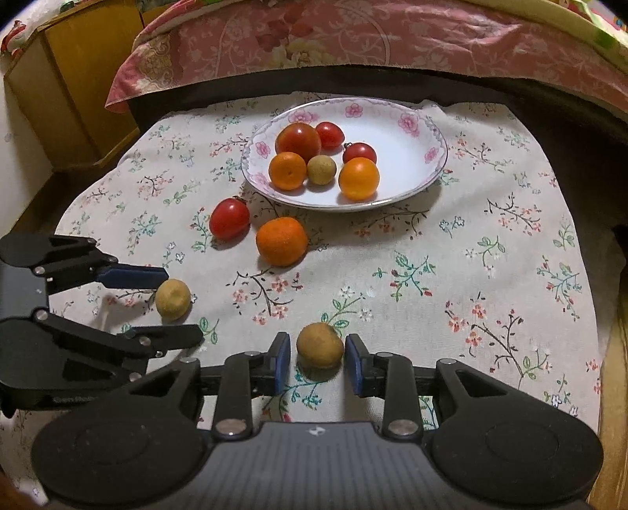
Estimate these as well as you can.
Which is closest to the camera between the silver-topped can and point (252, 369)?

Can't see any silver-topped can.

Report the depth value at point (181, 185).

29.1 cm.

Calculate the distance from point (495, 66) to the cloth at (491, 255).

25.8 cm.

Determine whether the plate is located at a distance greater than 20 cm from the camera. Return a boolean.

True

